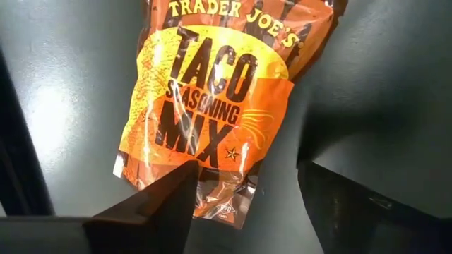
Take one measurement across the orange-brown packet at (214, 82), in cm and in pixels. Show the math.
True span ~ 6.8 cm
Edge pixels: (139, 47), (283, 115)
Span in pixels = sqrt((283 - 139)**2 + (115 - 47)**2) = 159 px
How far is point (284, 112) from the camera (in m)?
0.097
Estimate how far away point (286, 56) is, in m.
0.083
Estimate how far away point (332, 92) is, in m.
0.095
